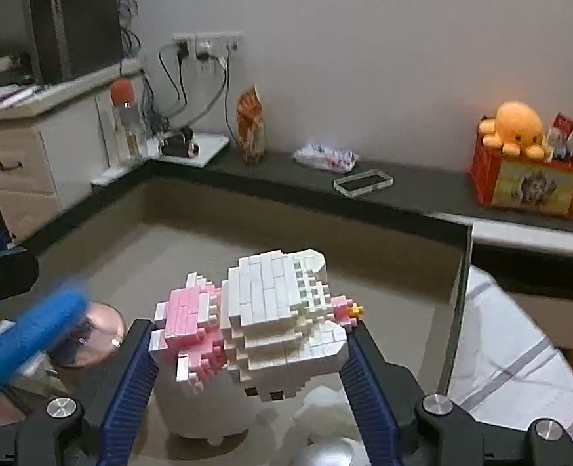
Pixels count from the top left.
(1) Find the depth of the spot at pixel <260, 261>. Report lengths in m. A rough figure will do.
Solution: Roughly 0.11 metres from the viewpoint.
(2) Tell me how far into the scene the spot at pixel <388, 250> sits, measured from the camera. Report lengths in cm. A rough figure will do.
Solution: Its depth is about 28 centimetres.
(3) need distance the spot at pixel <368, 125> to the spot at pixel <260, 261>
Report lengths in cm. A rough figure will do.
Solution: My estimate is 117 centimetres.
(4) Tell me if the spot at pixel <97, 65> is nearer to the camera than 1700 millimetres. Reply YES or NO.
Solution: YES
